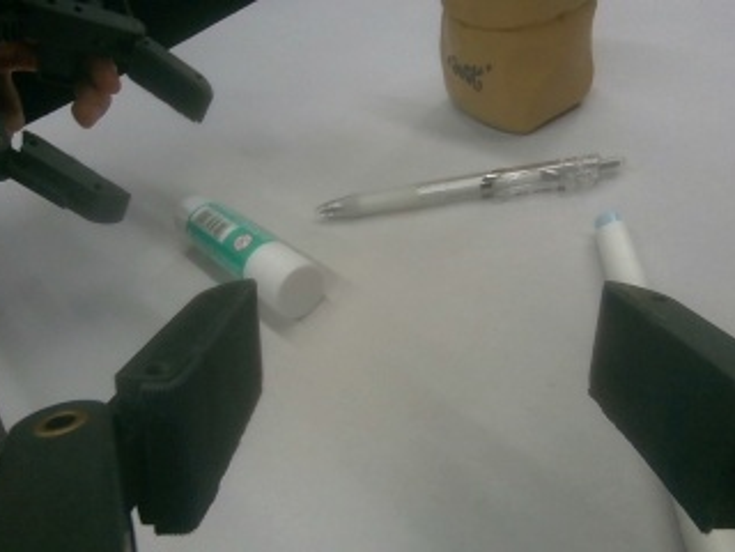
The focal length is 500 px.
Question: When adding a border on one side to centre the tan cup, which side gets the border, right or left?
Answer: right

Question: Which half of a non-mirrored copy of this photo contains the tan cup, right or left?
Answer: right

